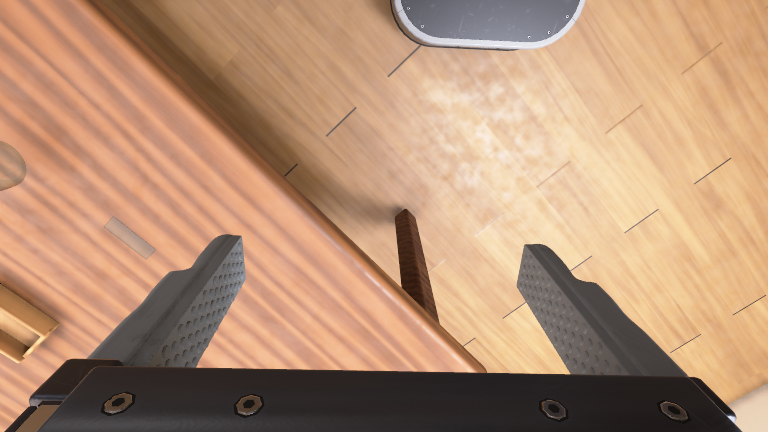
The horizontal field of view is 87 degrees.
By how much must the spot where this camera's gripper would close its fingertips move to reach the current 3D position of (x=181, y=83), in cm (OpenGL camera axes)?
(-27.4, 19.8, -38.2)

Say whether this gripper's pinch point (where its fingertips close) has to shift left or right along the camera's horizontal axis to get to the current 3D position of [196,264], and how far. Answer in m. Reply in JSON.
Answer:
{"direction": "left", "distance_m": 0.062}

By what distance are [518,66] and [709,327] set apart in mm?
1366

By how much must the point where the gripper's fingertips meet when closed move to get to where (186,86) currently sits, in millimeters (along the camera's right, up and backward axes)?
(-270, 196, -388)

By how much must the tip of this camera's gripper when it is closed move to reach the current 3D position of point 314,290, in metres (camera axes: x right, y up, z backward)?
(-0.111, -0.101, -0.481)

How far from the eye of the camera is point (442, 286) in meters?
1.573

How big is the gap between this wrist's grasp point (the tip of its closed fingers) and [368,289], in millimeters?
493

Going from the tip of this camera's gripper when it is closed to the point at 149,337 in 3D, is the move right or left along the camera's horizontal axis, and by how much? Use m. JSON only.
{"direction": "left", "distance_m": 0.057}

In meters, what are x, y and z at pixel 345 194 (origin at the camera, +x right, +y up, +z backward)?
(-0.136, 0.076, -1.427)

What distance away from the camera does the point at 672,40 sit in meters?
1.254

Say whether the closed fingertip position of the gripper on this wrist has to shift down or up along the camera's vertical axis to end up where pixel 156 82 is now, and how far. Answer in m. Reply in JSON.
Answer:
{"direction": "up", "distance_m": 0.192}

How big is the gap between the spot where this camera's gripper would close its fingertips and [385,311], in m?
0.517

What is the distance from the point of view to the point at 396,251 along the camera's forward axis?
1.514m

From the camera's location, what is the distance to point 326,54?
1.256 m

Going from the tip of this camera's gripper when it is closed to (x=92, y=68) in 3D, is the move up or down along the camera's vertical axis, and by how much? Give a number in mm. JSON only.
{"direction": "up", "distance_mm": 207}

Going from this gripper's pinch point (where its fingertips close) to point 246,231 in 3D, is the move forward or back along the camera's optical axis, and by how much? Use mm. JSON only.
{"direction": "forward", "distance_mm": 441}

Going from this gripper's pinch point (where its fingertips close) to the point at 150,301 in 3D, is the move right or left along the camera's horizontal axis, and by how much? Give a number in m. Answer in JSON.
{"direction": "left", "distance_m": 0.065}

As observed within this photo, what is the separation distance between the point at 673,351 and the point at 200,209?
6.419 ft

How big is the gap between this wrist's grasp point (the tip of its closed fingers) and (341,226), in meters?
1.319
